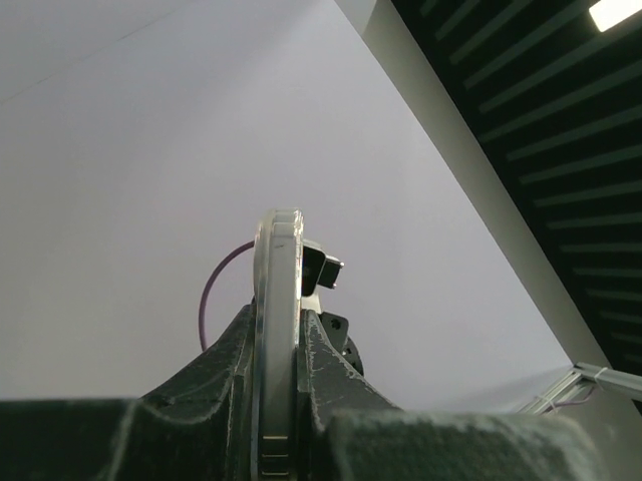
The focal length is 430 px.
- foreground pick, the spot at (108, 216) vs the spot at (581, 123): the spot at (108, 216)
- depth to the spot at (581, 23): 6 feet
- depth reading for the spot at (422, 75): 9 feet
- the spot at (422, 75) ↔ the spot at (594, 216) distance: 4 feet
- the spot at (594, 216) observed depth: 8 feet
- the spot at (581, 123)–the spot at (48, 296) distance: 8 feet
